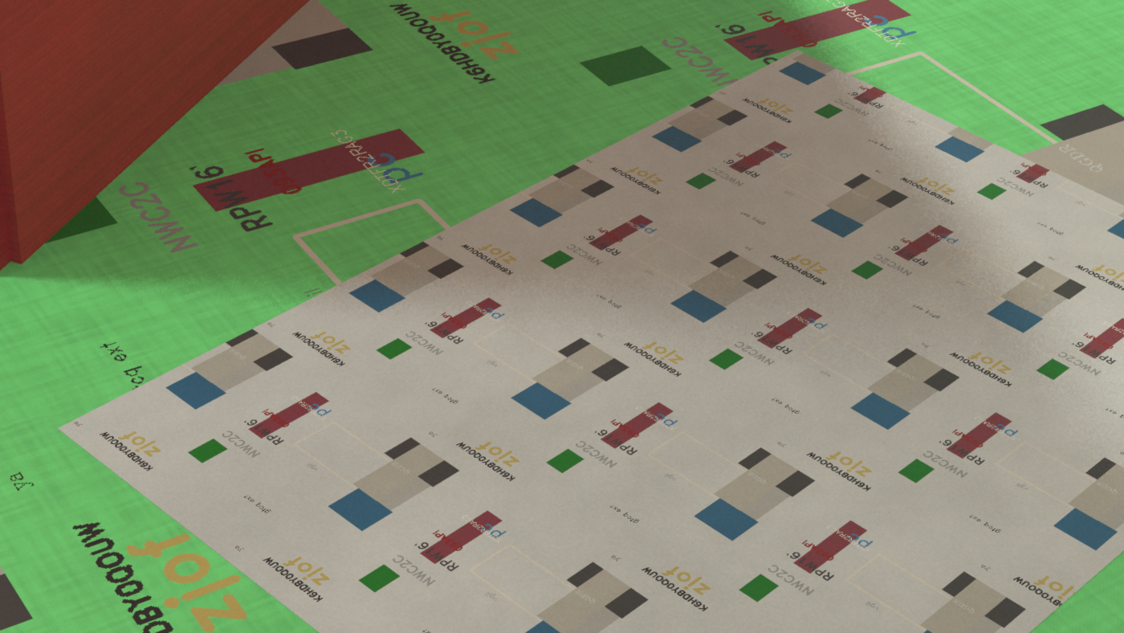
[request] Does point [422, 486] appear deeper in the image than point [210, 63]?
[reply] No
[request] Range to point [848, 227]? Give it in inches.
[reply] 24.8 inches
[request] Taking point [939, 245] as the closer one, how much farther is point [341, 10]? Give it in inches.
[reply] 3.8 inches
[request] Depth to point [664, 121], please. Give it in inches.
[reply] 26.5 inches
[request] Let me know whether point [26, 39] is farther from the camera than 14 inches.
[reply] Yes
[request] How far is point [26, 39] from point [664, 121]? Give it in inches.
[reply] 8.1 inches
